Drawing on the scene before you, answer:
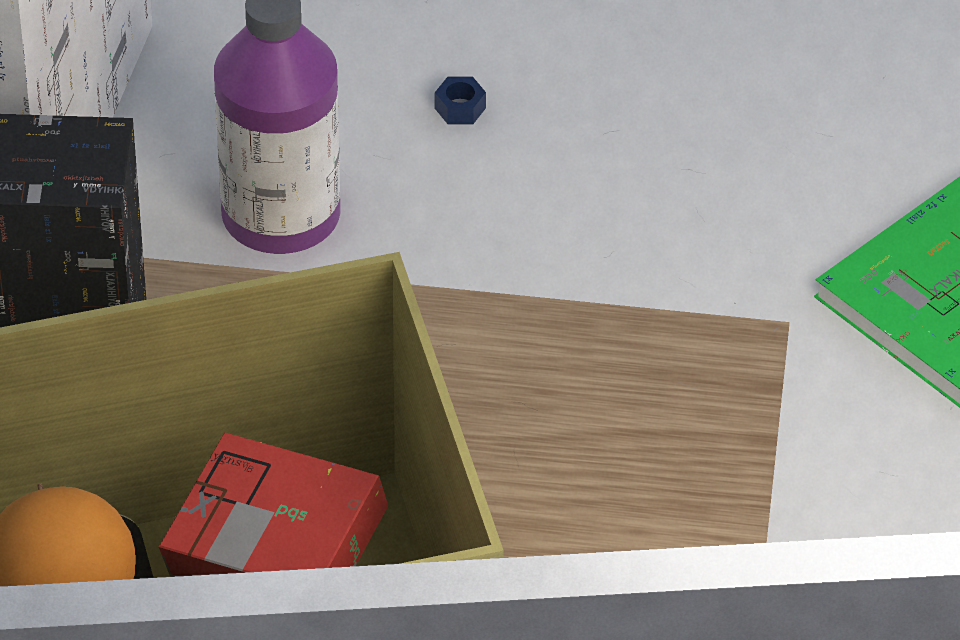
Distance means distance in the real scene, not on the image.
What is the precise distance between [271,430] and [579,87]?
0.360 m

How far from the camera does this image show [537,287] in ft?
7.659

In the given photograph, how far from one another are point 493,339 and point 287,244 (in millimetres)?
132

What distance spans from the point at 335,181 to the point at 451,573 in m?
0.808

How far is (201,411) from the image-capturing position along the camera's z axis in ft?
7.088

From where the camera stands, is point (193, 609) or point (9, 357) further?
point (9, 357)

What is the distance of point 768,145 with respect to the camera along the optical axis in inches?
94.88

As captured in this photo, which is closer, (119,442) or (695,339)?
(119,442)

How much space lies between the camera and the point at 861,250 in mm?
2335

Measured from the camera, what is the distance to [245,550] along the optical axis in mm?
2072

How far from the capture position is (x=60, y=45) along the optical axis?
227.8cm

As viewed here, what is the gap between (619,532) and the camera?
2.216 meters

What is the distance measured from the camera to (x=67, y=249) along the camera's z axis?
2.164 meters

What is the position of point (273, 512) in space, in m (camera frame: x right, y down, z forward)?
(-0.103, 0.096, 2.084)

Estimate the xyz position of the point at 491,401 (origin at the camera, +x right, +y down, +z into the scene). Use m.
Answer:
(0.006, 0.044, 2.277)

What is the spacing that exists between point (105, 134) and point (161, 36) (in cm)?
30.1

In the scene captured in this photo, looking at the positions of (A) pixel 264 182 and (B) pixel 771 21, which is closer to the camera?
(A) pixel 264 182
